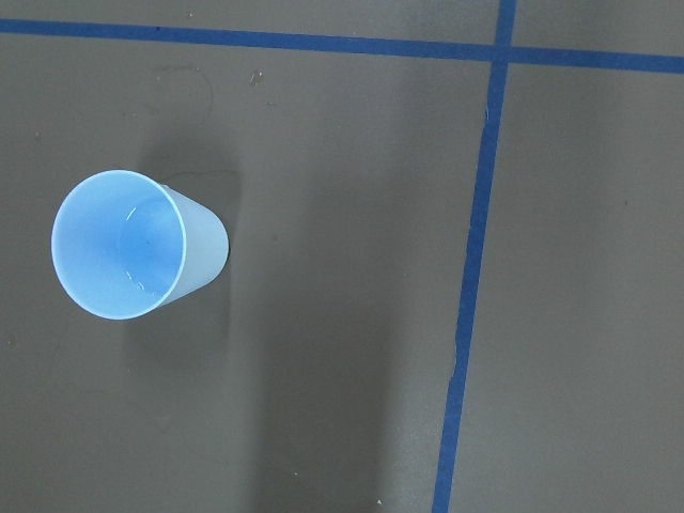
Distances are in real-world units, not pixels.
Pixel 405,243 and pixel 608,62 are 6.3in apart.
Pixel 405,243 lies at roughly 12.3in from the camera.
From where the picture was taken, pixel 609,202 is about 11.6in away.
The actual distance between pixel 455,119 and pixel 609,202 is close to 4.1in.
